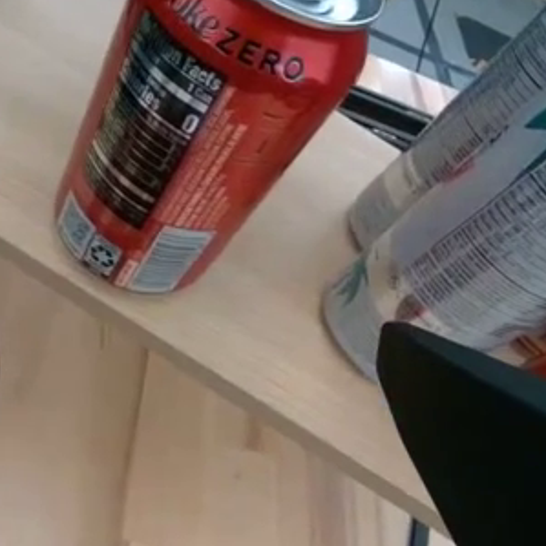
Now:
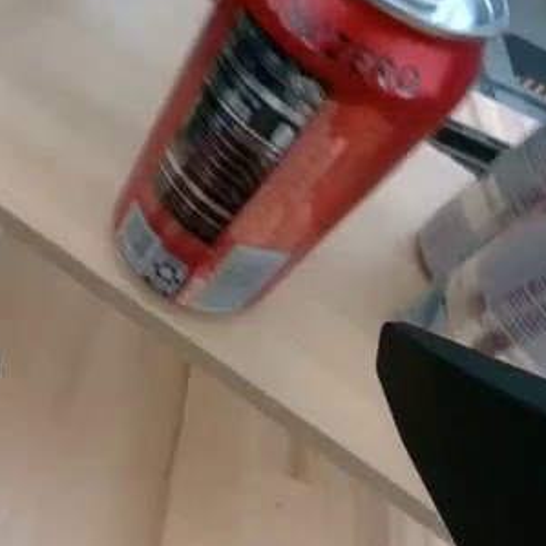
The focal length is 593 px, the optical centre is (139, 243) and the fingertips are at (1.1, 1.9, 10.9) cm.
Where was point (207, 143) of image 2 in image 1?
[126, 133]
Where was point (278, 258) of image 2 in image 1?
[205, 237]
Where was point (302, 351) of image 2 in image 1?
[242, 327]
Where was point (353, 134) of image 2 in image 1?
[251, 120]
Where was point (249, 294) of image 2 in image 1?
[181, 273]
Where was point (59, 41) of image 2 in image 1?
[0, 39]
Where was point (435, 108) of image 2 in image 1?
[328, 93]
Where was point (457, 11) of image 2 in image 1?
[338, 4]
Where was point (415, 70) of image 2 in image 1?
[300, 59]
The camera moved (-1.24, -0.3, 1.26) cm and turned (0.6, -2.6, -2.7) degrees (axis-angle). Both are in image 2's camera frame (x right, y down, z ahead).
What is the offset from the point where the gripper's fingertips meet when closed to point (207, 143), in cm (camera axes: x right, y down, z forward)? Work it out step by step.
Match in image 1: (126, 133)
Lens distortion: small
Without the rotation = (126, 133) rotated by (-0.6, 2.6, 2.7) degrees = (158, 140)
Parallax in x = 158 - 207 = -49 px
Pixels from centre = 158 - 139 = 19 px
Depth = (focal length * move right - pixels from centre * move ahead) / parallax = (593 * (-1.24) - 19 * 1.26) / (-49) = (-735.32 - 23.94) / (-49) = -759.26 / (-49) = 15.5 cm
Right of the camera = (x - centre x) * depth / focal length = (207 - 139) * 15.5 / 593 = 1.8 cm
Down from the camera = (y - centre y) * depth / focal length = (143 - 243) * 15.5 / 593 = -2.6 cm
Offset = (right, down, depth) - fingertips = (1.8, -2.6, 15.5) - (1.1, 1.9, 10.9) = (0.7, -4.5, 4.6) cm
Between the fingers? no
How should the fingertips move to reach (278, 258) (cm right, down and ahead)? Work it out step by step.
Match in image 1: (205, 237)
Lens distortion: small
Without the rotation = (205, 237) rotated by (-0.6, 2.6, 2.7) degrees = (232, 247)
Parallax in x = 232 - 278 = -46 px
Pixels from centre = 232 - 139 = 93 px
Depth = (focal length * move right - pixels from centre * move ahead) / parallax = (593 * (-1.24) - 93 * 1.26) / (-46) = (-735.32 - 117.18) / (-46) = -852.5 / (-46) = 18.5 cm
Right of the camera = (x - centre x) * depth / focal length = (278 - 139) * 18.5 / 593 = 4.3 cm
Down from the camera = (y - centre y) * depth / focal length = (258 - 243) * 18.5 / 593 = 0.5 cm
Offset = (right, down, depth) - fingertips = (4.3, 0.5, 18.5) - (1.1, 1.9, 10.9) = (3.2, -1.4, 7.6) cm
Between the fingers? no
